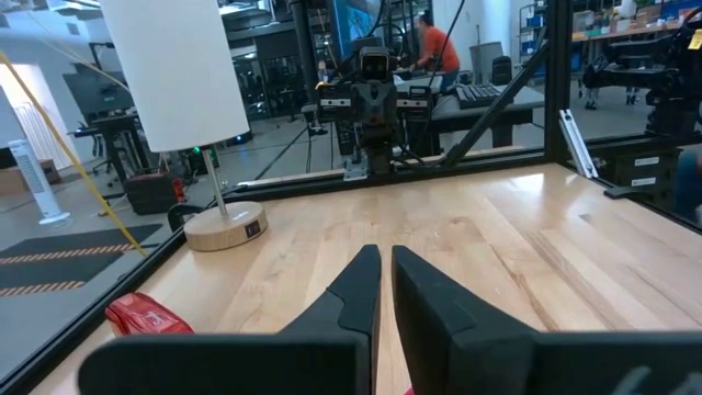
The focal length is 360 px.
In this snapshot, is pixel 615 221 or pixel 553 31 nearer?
pixel 615 221

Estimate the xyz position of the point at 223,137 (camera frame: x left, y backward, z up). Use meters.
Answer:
(0.201, -0.545, 0.098)

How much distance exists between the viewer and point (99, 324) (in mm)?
425

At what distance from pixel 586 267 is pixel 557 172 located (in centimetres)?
33.7

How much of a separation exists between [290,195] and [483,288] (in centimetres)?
49.4

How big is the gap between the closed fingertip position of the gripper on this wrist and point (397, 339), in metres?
0.250

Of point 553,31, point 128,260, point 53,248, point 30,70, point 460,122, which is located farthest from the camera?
point 30,70

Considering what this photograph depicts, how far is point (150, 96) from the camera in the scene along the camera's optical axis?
49.8cm

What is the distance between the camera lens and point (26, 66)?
4.178 metres

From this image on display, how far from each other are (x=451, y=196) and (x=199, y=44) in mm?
470

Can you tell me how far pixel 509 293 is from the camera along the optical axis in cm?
36.8

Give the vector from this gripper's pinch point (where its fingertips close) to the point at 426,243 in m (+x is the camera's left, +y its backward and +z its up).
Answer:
(-0.090, -0.385, -0.039)

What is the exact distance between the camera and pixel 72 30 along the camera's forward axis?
4.316 metres

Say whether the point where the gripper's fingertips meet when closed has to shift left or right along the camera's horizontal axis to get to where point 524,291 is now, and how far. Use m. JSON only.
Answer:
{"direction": "right", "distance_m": 0.168}

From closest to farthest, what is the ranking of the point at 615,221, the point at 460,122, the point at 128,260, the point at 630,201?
the point at 615,221 → the point at 630,201 → the point at 460,122 → the point at 128,260

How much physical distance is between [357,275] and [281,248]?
47.9 centimetres

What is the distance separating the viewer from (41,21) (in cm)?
416.0

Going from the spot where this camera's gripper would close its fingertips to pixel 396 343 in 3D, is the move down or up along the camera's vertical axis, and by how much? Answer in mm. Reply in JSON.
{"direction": "down", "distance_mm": 112}

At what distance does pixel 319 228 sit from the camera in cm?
59.5

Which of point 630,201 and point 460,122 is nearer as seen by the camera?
point 630,201

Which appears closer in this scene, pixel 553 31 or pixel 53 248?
pixel 553 31

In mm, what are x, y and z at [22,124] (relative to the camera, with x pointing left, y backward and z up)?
(3851, -4088, 891)

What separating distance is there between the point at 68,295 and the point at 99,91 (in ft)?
7.671

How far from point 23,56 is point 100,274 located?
3.465m

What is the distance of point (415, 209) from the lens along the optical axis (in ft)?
2.000

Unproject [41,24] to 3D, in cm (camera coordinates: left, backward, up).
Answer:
(369.9, -416.8, 208.8)

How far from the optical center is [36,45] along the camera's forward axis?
421.5 cm
